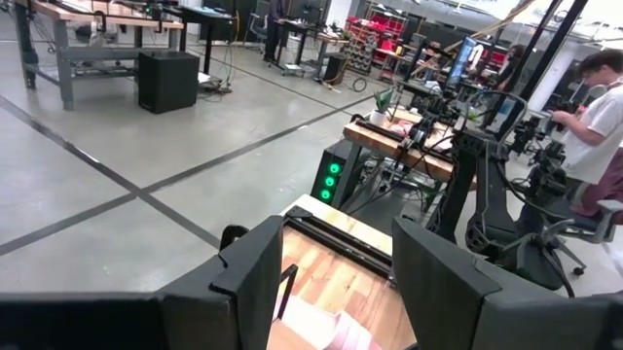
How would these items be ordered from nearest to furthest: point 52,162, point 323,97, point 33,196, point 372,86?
point 33,196 < point 52,162 < point 323,97 < point 372,86

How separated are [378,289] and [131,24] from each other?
11.305ft

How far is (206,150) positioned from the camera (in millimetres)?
2981

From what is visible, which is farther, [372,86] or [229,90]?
[372,86]

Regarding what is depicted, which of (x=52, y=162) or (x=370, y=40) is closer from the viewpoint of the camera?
(x=52, y=162)

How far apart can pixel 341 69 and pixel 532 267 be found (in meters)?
6.007

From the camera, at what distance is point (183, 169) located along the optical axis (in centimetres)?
260.0

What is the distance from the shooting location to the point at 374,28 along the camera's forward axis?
5.471 metres

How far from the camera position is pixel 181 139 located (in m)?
3.028

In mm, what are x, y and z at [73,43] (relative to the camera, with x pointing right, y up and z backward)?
(-2357, 1323, -3062)

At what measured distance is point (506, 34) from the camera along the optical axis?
3.925 m

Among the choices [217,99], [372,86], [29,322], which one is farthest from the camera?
[372,86]

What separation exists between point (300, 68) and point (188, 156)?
4.061 metres

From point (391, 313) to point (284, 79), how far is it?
577.6 centimetres

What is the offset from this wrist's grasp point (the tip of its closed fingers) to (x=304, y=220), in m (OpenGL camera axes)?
(-0.037, -0.103, -0.798)

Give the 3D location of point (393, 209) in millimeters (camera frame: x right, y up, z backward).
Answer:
(685, -271, -2691)

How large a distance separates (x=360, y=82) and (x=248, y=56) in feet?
7.828

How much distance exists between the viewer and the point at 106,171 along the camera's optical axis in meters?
2.315

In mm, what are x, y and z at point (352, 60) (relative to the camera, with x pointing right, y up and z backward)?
(756, 2243, -6027)

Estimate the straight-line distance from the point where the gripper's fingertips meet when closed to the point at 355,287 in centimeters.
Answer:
69.7

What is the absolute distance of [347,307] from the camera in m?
0.697

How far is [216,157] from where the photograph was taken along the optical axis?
9.573 ft

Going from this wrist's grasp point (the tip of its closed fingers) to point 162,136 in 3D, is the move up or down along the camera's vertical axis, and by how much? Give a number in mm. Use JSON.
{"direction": "up", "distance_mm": 410}

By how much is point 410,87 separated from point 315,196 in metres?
1.443

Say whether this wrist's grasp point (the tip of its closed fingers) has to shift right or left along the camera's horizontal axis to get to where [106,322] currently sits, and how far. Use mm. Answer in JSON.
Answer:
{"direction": "left", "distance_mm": 33}

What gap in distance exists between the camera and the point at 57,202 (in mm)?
1930
